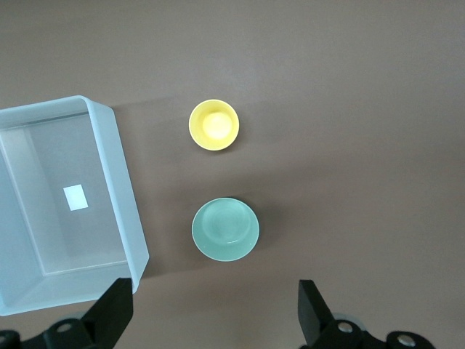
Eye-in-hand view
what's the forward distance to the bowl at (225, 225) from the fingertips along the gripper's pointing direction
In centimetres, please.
37.7 cm or so.
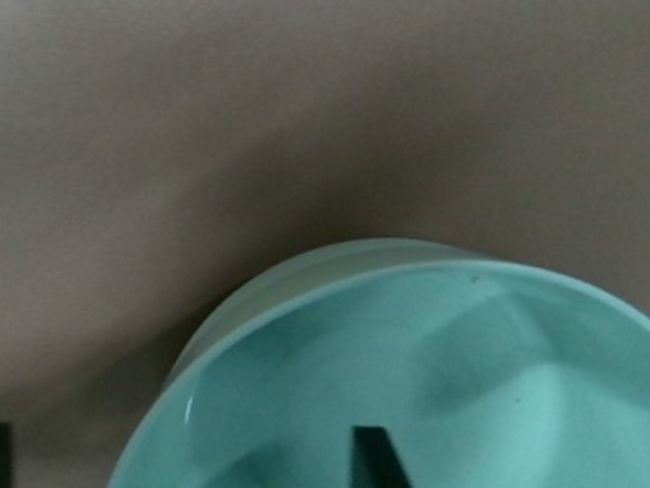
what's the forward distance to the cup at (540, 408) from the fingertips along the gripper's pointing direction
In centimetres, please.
0.8 cm or so.
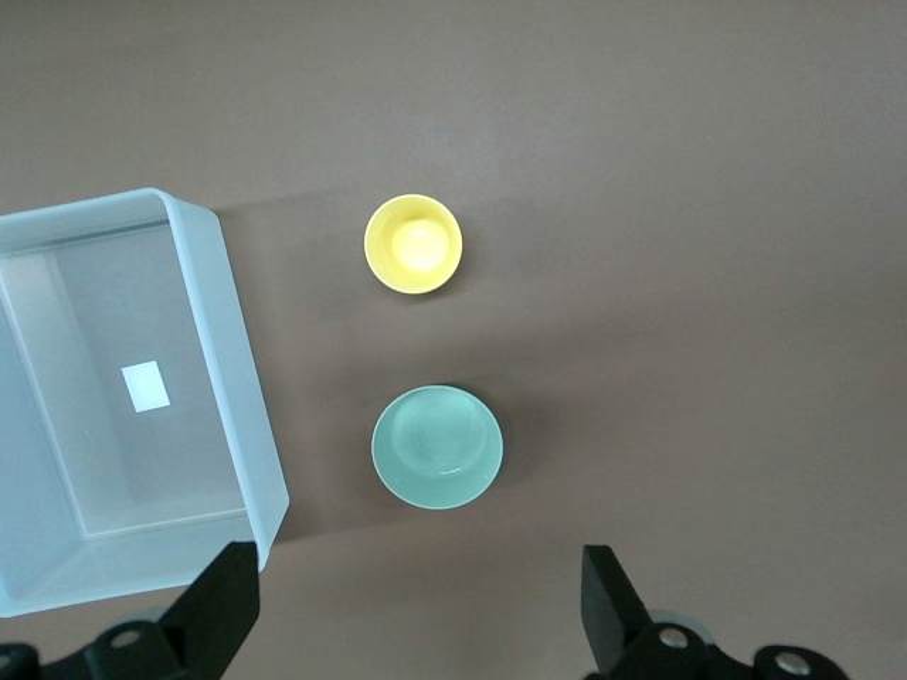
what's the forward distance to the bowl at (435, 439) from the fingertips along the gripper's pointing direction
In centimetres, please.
37.8 cm or so.
